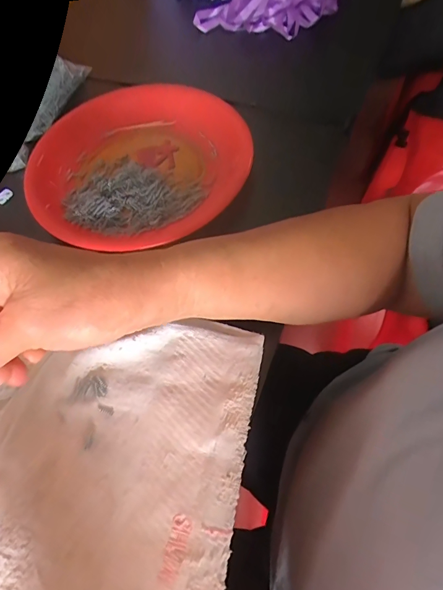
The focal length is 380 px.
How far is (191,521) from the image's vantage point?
0.780ft

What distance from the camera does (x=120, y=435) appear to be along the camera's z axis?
0.893 ft

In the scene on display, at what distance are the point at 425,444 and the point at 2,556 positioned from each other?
0.262 metres

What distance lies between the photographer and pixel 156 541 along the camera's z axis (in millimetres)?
237

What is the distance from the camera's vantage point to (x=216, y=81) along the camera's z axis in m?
0.554

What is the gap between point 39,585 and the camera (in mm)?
231

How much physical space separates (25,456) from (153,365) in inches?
4.22

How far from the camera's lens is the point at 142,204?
1.217 feet

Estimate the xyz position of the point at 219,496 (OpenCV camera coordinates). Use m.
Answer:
(-0.001, 0.130, 0.241)

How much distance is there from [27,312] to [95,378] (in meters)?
0.126

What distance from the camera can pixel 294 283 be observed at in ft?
0.844

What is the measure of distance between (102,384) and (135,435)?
4.6cm

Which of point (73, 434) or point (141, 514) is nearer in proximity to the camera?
point (141, 514)

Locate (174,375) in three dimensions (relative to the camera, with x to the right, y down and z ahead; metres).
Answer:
(-0.036, 0.062, 0.287)

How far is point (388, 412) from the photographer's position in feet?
0.797

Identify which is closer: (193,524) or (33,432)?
(193,524)

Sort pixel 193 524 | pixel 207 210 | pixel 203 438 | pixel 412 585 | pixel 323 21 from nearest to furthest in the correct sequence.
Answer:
pixel 412 585 < pixel 193 524 < pixel 203 438 < pixel 207 210 < pixel 323 21

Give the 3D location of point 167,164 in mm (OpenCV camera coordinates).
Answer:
(-57, -138, 398)

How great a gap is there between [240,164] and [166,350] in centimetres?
19.7

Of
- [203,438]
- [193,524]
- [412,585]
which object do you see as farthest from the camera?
[203,438]

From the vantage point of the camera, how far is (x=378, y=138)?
3.010 ft

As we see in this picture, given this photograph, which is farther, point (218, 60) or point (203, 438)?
point (218, 60)

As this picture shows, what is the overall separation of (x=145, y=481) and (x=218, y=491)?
5.1cm
